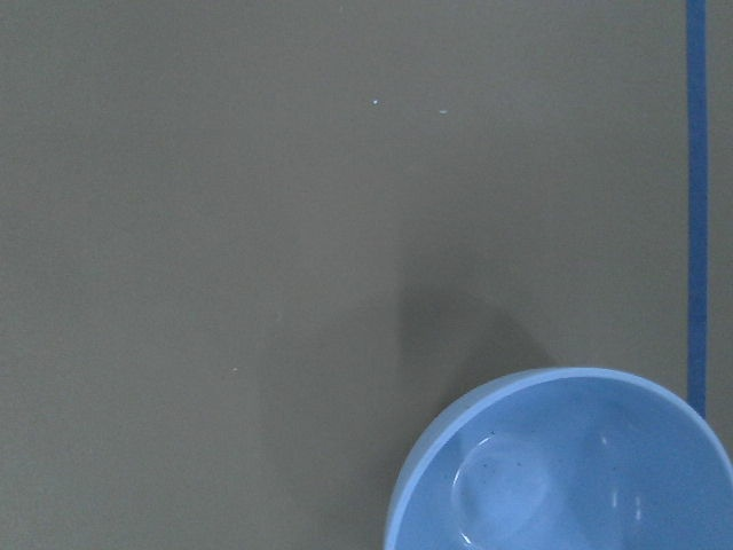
Prompt: What's nearer the camera in this picture, pixel column 677, row 183 or pixel column 126, row 290?
Response: Pixel column 126, row 290

Prompt: Determine whether pixel column 235, row 75 is located at a distance greater than 10 cm from the camera. True or false?
Response: True

Prompt: What's the distance from my viewpoint to pixel column 599, row 329?
Response: 24.5 cm

Prompt: Compute the norm of the vector from pixel column 346, row 163 to pixel column 599, row 329.
Response: 13.8 cm

Prompt: Depth to pixel column 599, row 230, please.
Response: 24.3 cm

Prompt: Guess how far pixel column 346, row 163 is from the lens.
Response: 22.5 cm

